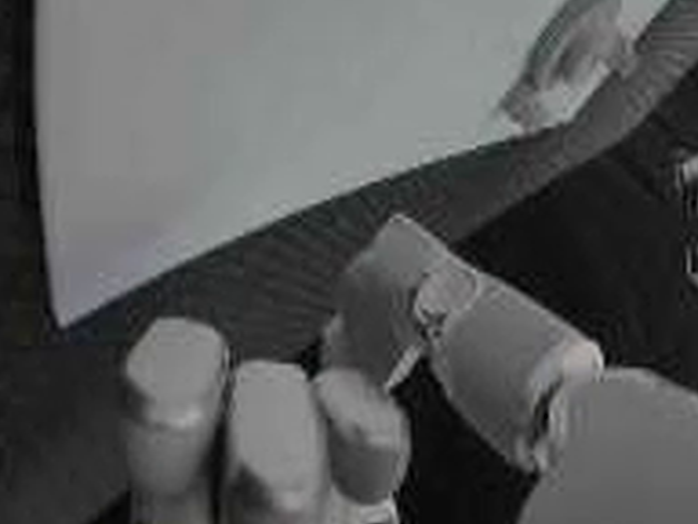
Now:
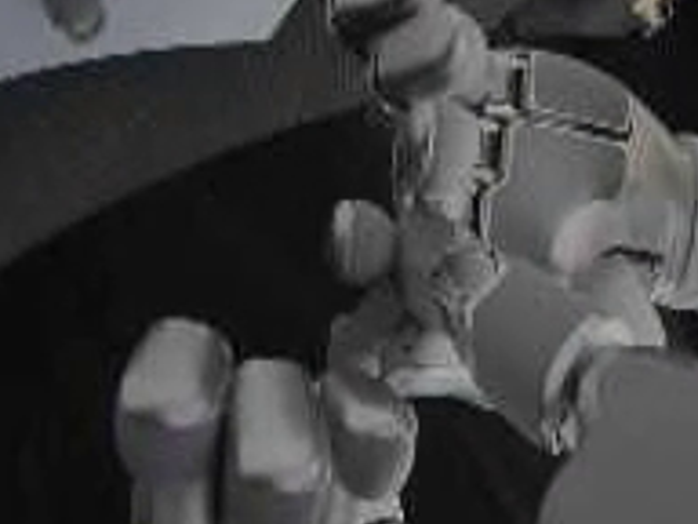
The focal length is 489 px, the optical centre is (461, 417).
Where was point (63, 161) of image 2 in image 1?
[437, 219]
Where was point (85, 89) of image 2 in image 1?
[473, 165]
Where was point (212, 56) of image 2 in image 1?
[534, 138]
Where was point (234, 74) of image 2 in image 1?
[538, 149]
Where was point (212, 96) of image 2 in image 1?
[521, 166]
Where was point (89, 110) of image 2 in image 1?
[466, 181]
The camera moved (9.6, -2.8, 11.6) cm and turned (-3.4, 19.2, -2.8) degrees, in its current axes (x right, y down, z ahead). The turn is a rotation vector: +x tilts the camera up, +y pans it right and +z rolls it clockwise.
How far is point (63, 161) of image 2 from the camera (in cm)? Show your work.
Match in image 1: (437, 219)
Lens distortion: too large to triangulate
Estimated depth: about 20.5 cm
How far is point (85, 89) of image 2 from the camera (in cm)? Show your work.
Match in image 1: (473, 165)
Lens distortion: too large to triangulate
Estimated depth: about 17.7 cm
